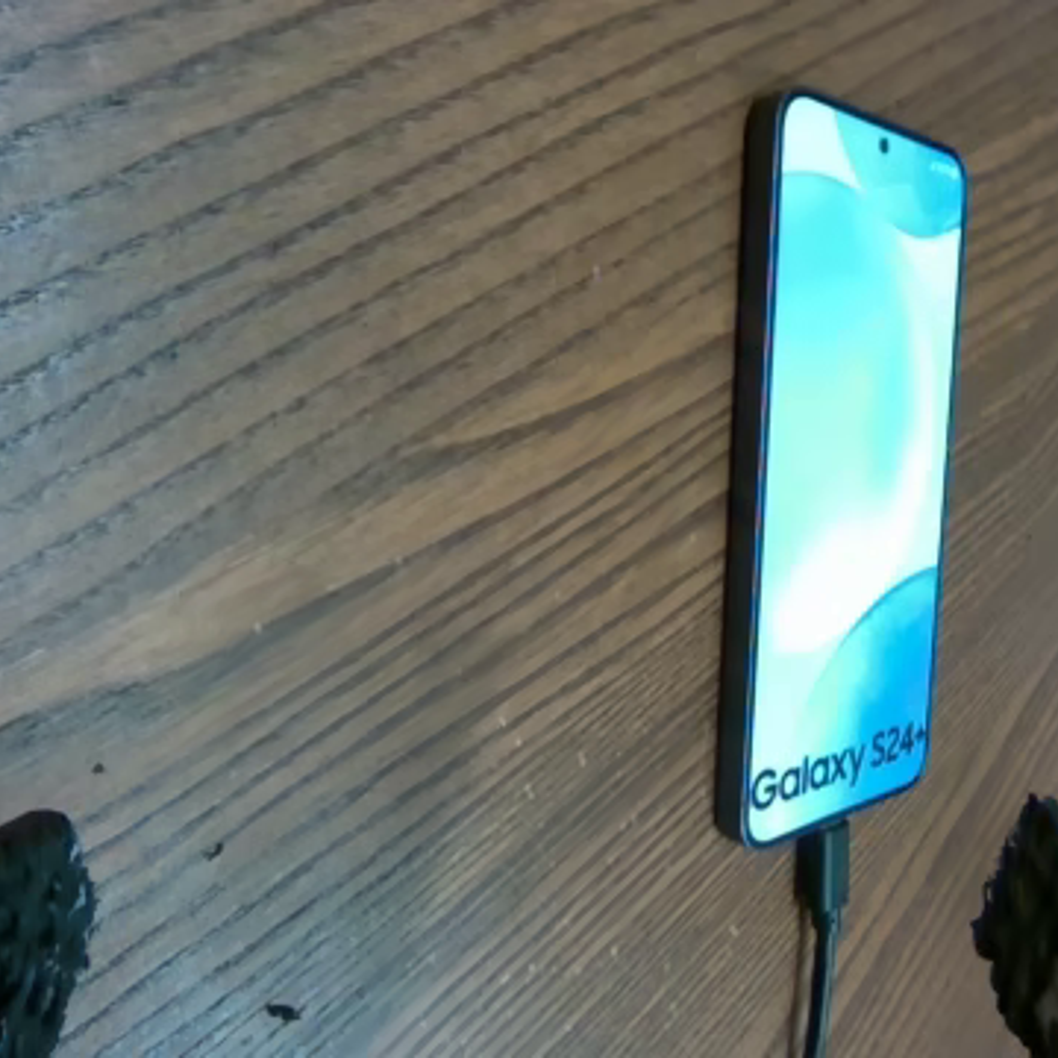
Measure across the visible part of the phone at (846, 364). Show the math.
Physical span ~ 15.6 cm
Opposite edges: (824, 824), (858, 114)
Apparent span = sqrt((858 - 824)**2 + (824 - 114)**2) = 711 px
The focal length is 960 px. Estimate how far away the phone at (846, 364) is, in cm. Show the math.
Depth = focal length * physical span / apparent span = 960 * 15.6 / 711 = 21.1 cm
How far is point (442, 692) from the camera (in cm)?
15.6
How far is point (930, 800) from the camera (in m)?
0.270
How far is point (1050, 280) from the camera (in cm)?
28.9
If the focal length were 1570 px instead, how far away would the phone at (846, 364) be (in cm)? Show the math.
Depth = focal length * physical span / apparent span = 1570 * 15.6 / 711 = 34.4 cm
